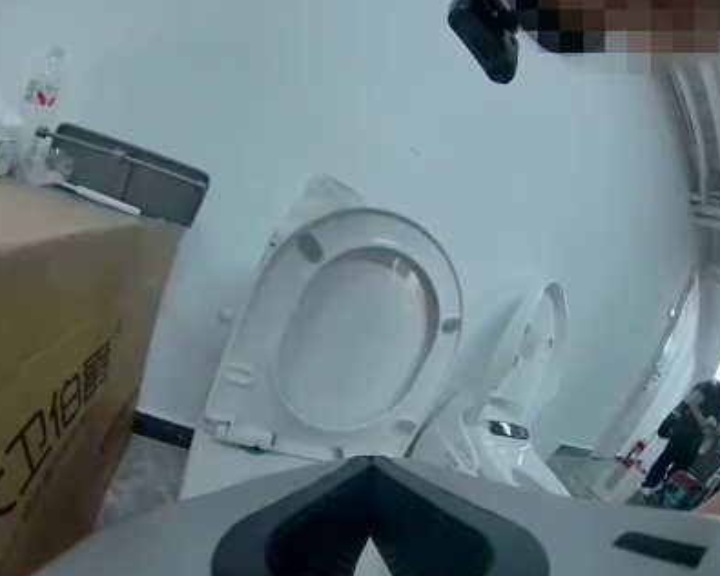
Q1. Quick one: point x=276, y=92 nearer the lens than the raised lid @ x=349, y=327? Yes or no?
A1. no

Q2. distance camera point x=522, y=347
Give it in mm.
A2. 852 mm

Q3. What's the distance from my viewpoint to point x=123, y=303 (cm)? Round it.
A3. 36 cm

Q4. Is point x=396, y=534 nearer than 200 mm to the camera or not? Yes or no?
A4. yes

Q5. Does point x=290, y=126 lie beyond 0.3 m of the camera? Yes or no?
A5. yes

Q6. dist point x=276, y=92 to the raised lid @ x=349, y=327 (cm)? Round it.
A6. 54 cm

